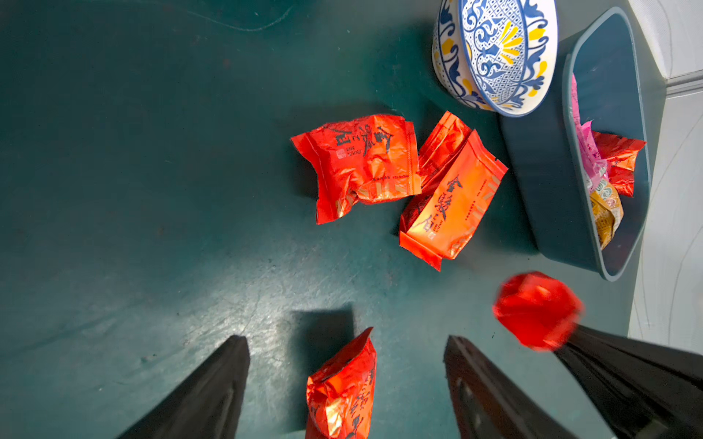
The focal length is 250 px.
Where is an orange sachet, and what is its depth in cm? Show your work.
Location: (440, 218)
Endpoints: (413, 253), (493, 155)
Span in pixels = sqrt((493 - 413)^2 + (253 - 155)^2) = 127 px
True span: about 9.8 cm
Distance from the camera = focal length * true span / span in pixels = 250 * 9.8 / 127 = 19.3 cm
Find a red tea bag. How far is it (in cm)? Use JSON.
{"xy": [362, 153], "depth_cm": 15.3}
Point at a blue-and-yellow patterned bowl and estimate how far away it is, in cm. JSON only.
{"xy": [494, 41], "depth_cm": 21.8}
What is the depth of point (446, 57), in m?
0.175
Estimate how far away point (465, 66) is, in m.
0.162
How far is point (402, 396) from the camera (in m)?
0.216
